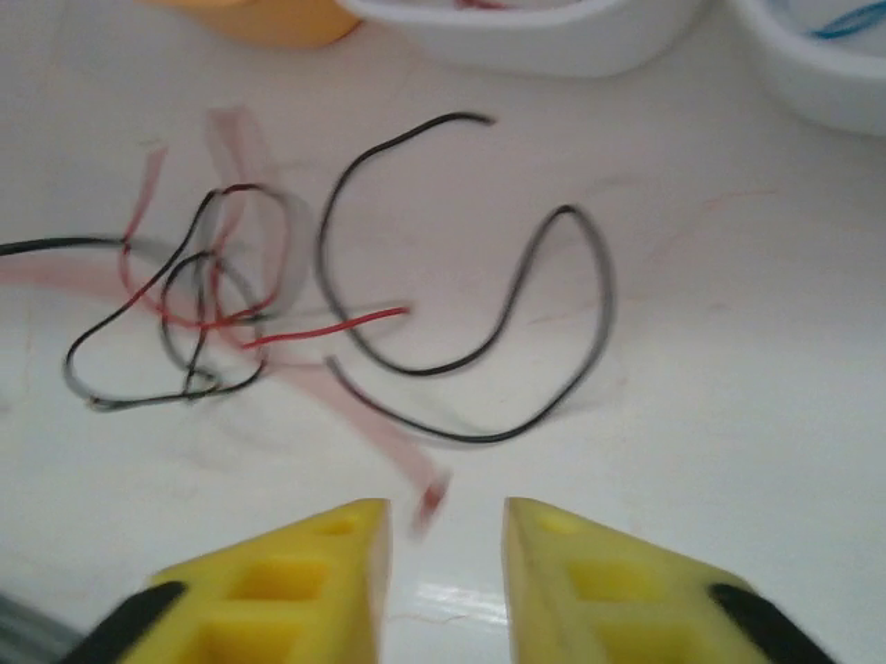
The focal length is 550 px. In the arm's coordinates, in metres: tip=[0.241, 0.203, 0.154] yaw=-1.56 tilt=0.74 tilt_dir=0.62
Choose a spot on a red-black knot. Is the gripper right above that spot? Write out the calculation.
Red-black knot: at (206, 321)
Going straight down, the gripper lands at: (608, 453)
Error right in the image ~ -0.239 m
Error up in the image ~ 0.068 m
Image right, in the arm's axes = (cos(yaw), sin(yaw)) = (cos(-1.56), sin(-1.56)) = (0.011, -1.000)
Image up, in the arm's axes = (-sin(yaw), cos(yaw)) = (1.000, 0.011)
Move = error right * image right + error up * image up = -0.239 * (0.011, -1.000) + 0.068 * (1.000, 0.011) = (0.065, 0.240) m
Target = tip + move = (0.241, 0.203) + (0.065, 0.240) = (0.306, 0.443) m
Distance to move = sqrt(0.065**2 + 0.240**2) = 0.249 m
Lined up (within 0.02 m)? 0.249 >= 0.02, so no
